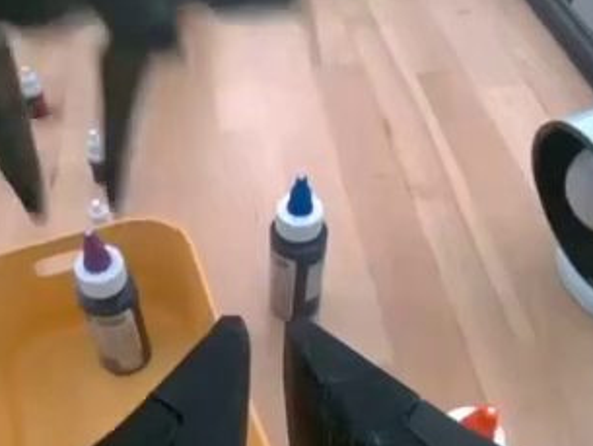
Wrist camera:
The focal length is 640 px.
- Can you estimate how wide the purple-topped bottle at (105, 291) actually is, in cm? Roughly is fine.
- 3 centimetres
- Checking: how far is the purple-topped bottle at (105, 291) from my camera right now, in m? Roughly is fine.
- 0.35 metres
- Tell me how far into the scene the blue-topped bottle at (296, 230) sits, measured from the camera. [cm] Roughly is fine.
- 36 centimetres
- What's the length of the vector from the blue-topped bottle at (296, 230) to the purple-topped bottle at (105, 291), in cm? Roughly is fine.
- 11 centimetres
